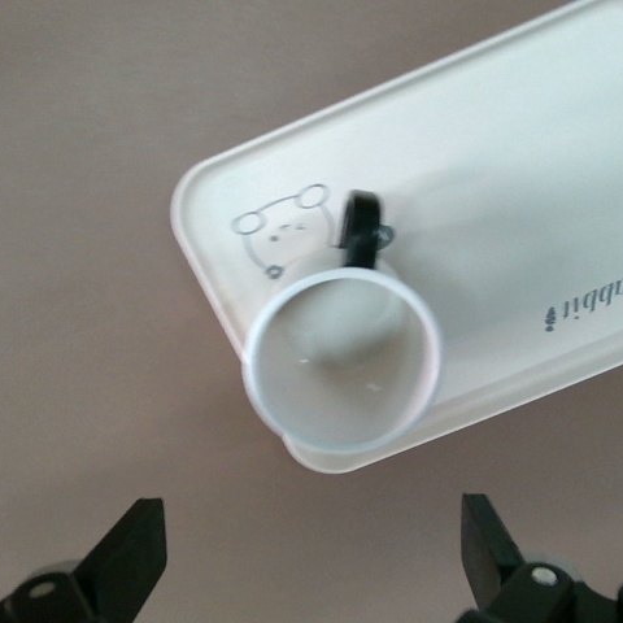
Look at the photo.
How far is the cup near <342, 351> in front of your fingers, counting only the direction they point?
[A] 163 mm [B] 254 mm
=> A
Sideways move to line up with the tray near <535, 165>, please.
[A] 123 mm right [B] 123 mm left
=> A
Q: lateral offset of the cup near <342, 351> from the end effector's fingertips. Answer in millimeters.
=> 6 mm right
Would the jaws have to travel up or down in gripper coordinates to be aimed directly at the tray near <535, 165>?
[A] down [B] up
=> B
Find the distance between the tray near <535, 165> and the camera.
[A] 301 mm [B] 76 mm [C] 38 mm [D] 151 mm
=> A
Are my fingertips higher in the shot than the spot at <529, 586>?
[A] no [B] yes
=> B
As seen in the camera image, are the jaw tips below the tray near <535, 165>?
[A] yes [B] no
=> A
